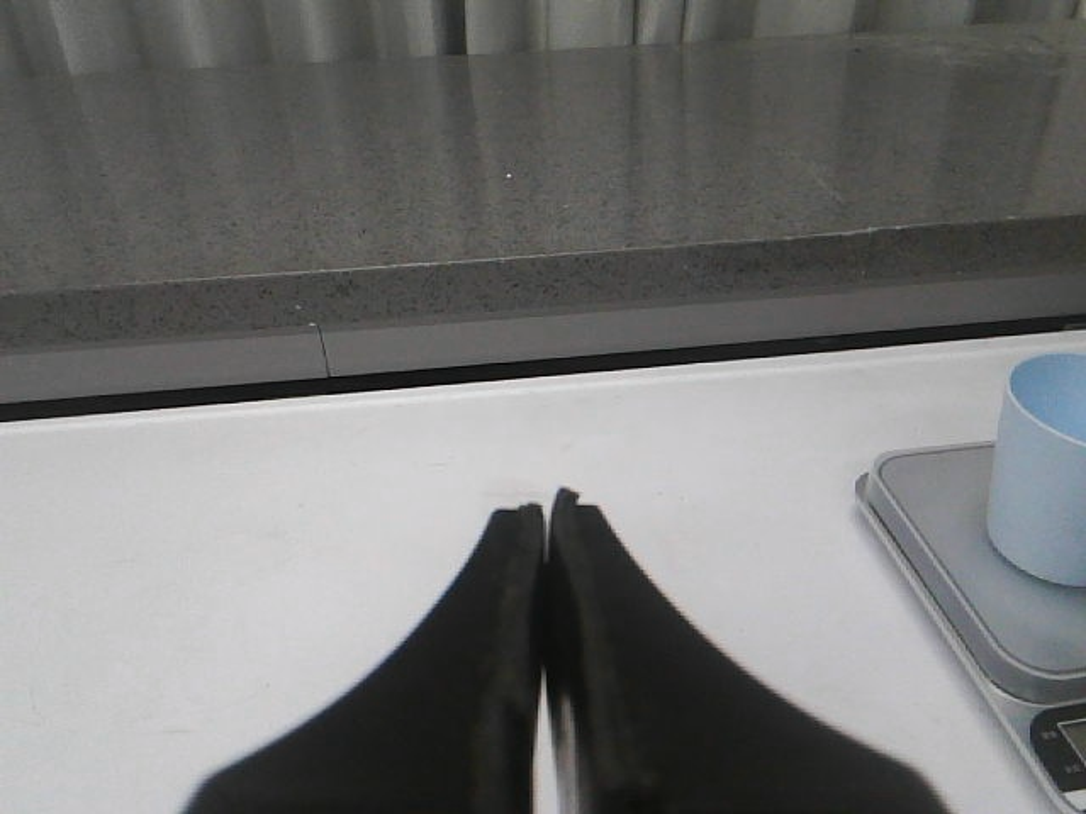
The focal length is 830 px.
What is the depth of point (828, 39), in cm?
105.7
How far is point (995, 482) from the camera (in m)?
0.374
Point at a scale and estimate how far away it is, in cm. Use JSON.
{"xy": [1012, 626], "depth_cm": 34.8}
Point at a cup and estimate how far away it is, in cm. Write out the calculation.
Position in the image: (1039, 467)
Endpoints: (1035, 358), (1035, 575)
Size in the image = 575 - 358 = 217 px
Actual size ~ 9.4 cm
Depth = focal length * actual size / size in the image = 830 * 9.4 / 217 = 36.0 cm
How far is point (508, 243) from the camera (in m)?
0.561
